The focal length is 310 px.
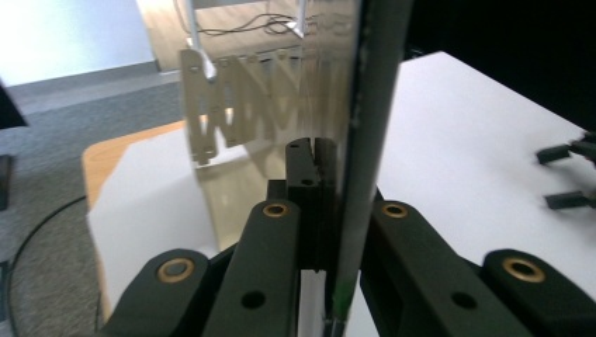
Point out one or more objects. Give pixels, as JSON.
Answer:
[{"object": "magazine", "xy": [366, 141]}]

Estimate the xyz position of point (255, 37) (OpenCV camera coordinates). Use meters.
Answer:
(-0.286, -0.906, 2.100)

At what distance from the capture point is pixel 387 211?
78 millimetres

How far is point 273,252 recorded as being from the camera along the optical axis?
0.062m

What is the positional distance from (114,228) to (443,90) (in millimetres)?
608

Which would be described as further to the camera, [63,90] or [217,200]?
[63,90]

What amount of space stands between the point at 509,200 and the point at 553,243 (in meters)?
0.071

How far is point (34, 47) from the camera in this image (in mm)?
1355

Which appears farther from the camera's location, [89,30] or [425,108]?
[89,30]

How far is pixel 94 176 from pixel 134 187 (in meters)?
0.076

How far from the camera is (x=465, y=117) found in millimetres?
549

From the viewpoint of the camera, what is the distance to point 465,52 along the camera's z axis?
1.501m

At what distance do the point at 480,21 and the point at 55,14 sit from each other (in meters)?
1.908

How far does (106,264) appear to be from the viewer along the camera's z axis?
1.047 feet

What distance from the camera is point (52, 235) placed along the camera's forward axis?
1015 millimetres

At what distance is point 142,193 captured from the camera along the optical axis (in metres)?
0.389

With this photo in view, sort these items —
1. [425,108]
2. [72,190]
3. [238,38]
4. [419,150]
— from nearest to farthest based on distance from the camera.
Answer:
1. [419,150]
2. [425,108]
3. [72,190]
4. [238,38]

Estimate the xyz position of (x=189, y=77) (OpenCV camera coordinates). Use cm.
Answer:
(-11.5, -9.6, 32.3)
